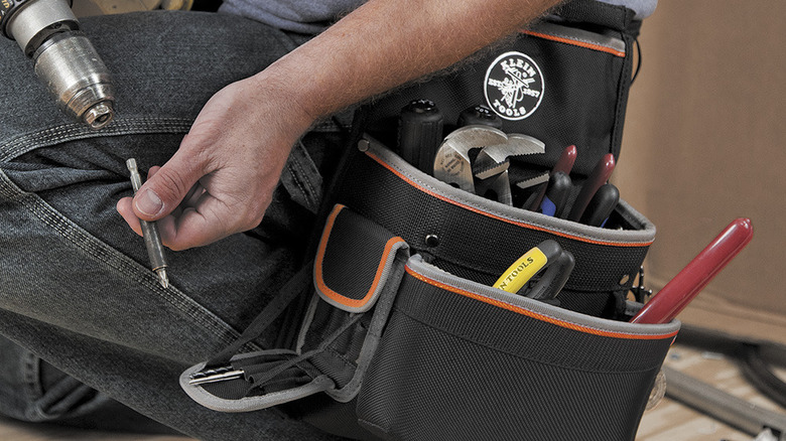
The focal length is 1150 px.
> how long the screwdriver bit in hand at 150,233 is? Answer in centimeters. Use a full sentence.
Based on the photo, the length of the screwdriver bit in hand at 150,233 is estimated at 8.9 centimeters.
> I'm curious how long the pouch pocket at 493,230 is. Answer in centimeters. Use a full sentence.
At its longest, the pouch pocket at 493,230 measures roughly 23.0 centimeters.
